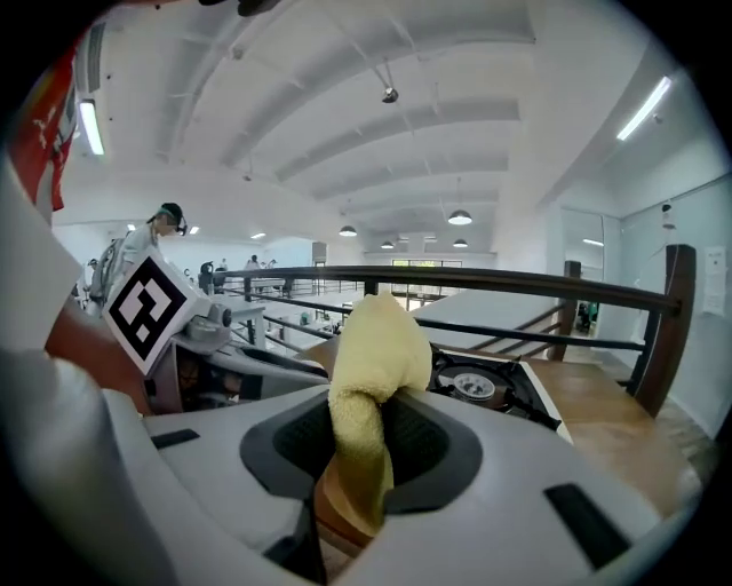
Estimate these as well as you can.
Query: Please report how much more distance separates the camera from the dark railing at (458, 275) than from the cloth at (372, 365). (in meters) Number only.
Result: 0.520
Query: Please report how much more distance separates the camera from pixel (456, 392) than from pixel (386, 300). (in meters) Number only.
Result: 0.112
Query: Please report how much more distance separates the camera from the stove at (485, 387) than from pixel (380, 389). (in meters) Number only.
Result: 0.143
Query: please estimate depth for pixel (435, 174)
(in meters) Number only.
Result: 3.604
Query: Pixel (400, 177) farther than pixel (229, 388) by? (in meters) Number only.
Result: 3.810
